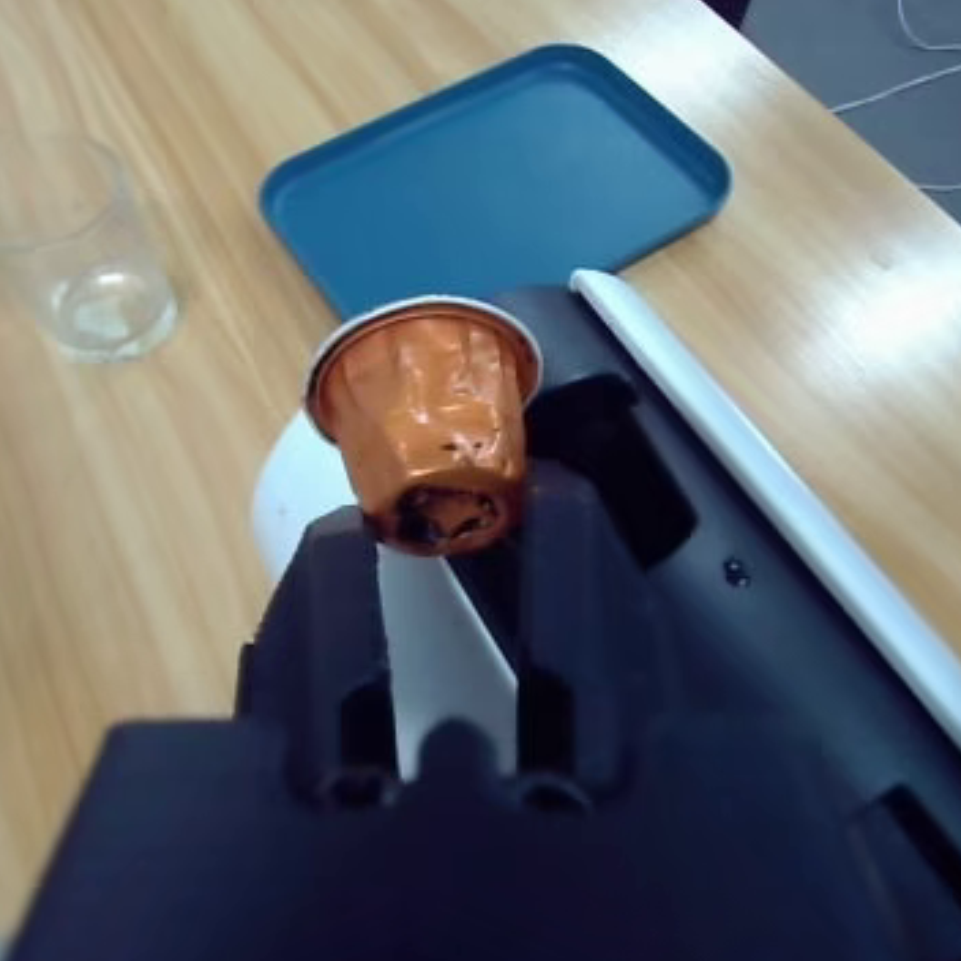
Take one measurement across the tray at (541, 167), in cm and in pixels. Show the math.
Real size ≈ 23.5 cm
Edges: (310, 278), (672, 115)
Apparent size = √((672 - 310)² + (278 - 115)²) = 397 px
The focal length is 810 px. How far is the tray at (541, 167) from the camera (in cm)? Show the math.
Distance = focal length · real size / apparent size = 810 · 23.5 / 397 = 47.9 cm
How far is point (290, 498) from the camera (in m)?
0.14
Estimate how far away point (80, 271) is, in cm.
37.6
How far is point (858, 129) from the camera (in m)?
1.56
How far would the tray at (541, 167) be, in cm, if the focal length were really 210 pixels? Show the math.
Distance = focal length · real size / apparent size = 210 · 23.5 / 397 = 12.4 cm
